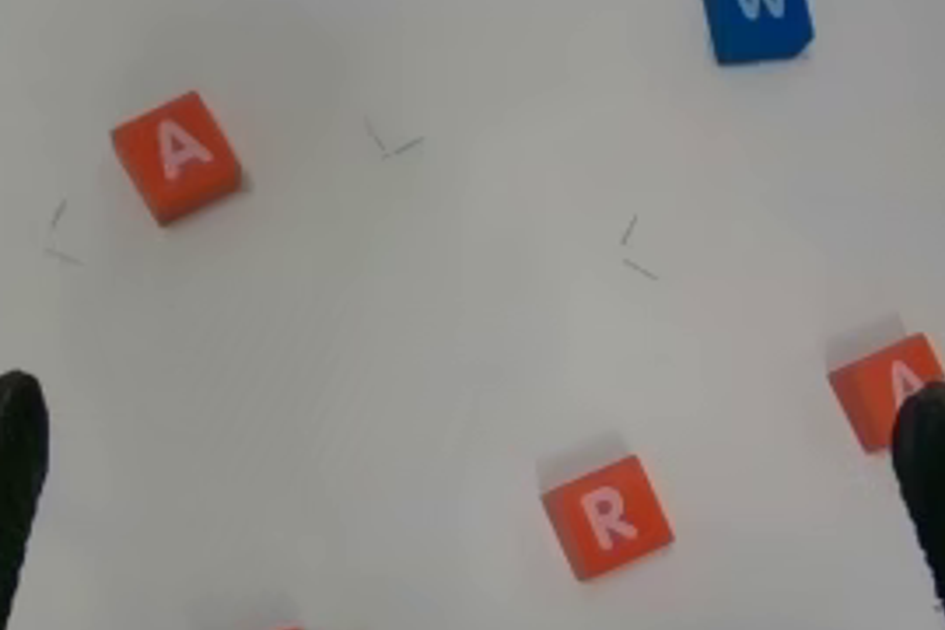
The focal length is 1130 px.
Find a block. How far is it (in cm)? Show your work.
Location: (180, 162)
Opposite edges: (154, 109), (202, 206)
Apparent size = sqrt((202 - 154)**2 + (206 - 109)**2) = 108 px
Real size ~ 3.3 cm
Depth = focal length * real size / apparent size = 1130 * 3.3 / 108 = 34.5 cm
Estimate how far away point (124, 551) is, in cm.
33.6
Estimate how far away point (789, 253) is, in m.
0.38
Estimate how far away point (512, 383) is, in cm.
36.1
